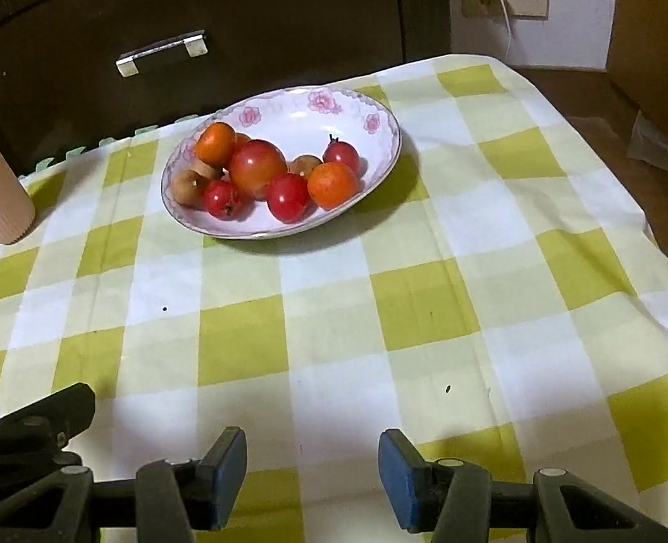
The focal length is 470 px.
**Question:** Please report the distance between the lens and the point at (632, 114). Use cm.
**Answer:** 76.8 cm.

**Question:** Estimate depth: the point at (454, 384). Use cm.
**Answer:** 24.3 cm.

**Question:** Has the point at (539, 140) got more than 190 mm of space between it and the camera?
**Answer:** Yes.

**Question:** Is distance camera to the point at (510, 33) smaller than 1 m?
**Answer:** Yes.

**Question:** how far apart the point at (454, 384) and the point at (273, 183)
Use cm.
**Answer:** 17.9 cm.

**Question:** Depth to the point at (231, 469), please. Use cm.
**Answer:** 10.7 cm.

